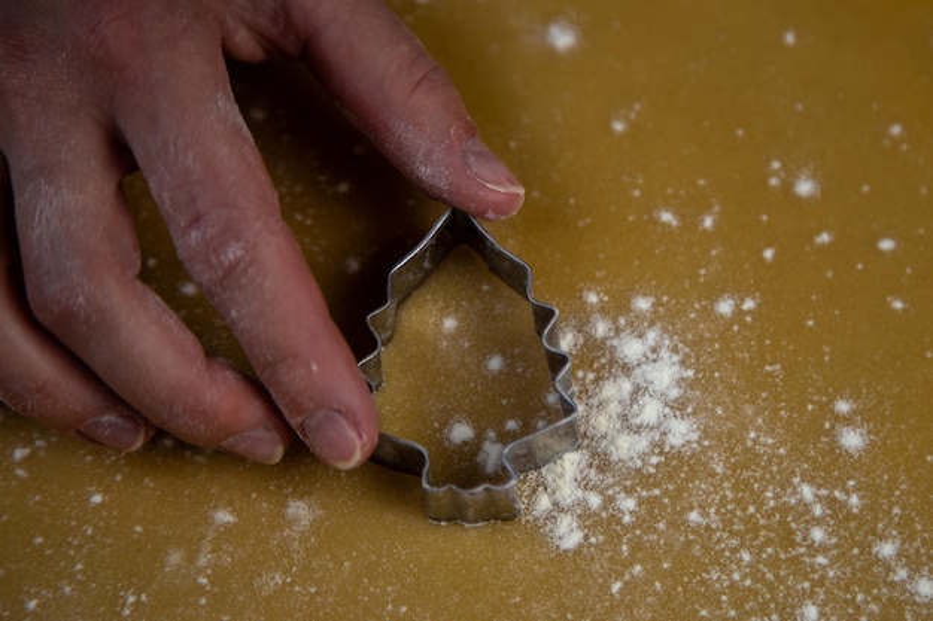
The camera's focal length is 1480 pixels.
How wide is the cookie cutter @ x=520, y=447, so I know how far to open the claw, in mm?

37

Let me know the depth of the cookie cutter @ x=520, y=447. In mm, please.

271

What's the overall length of the cookie cutter @ x=520, y=447, in mm?

59

